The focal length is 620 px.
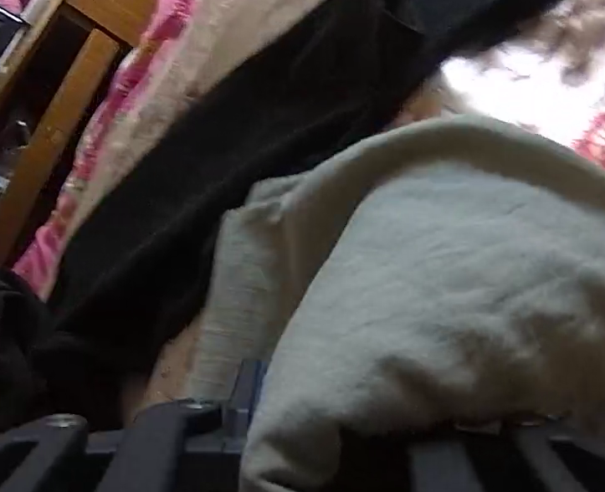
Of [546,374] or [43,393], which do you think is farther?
[43,393]

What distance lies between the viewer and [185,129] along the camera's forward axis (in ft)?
1.353

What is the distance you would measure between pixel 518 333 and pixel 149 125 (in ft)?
2.007

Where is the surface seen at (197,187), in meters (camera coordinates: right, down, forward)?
(-0.066, -0.036, 0.387)

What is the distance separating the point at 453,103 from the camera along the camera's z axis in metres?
0.260

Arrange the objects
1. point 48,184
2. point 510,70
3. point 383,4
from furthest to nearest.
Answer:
point 48,184
point 383,4
point 510,70

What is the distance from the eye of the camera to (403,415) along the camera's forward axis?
0.081 metres

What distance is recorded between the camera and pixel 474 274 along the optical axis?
0.093 metres

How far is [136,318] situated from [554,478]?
0.333 metres

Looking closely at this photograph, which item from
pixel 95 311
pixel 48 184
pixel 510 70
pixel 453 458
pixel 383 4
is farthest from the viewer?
pixel 48 184

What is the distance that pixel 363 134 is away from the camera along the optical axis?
297 millimetres

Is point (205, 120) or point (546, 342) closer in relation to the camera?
point (546, 342)

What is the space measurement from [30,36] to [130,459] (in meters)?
1.332

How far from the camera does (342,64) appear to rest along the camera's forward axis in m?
0.322

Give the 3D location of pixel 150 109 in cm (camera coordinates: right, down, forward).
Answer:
(-17.0, -15.3, 67.3)

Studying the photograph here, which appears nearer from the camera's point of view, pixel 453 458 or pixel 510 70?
pixel 453 458

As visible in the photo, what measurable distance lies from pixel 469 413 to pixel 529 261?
0.026 meters

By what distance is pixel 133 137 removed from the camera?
67.3cm

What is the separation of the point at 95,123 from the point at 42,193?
0.449 meters

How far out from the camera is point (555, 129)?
0.215 meters

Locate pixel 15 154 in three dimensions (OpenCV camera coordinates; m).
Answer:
(-0.621, -0.197, 1.241)

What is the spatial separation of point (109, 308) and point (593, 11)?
31.8 cm

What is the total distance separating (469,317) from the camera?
0.086 meters
